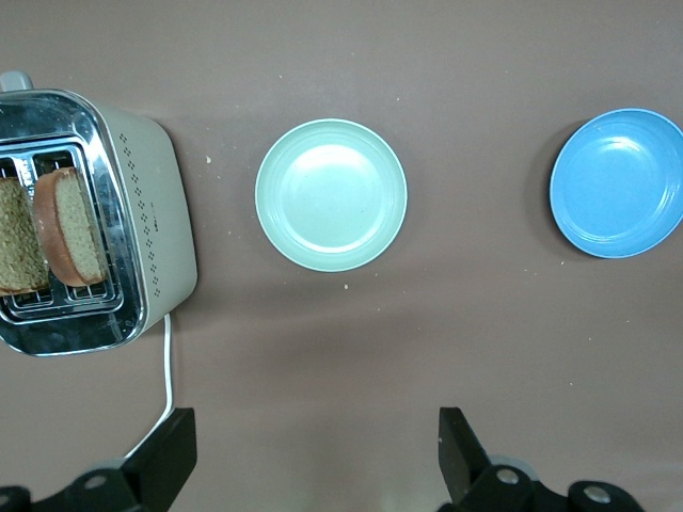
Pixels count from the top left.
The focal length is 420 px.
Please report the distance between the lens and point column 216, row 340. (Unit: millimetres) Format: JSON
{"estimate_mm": 594}
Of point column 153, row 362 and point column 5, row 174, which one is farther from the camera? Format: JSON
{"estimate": "point column 153, row 362"}
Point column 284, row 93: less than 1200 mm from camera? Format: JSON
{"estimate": true}
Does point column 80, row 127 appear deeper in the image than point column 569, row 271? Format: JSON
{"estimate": false}
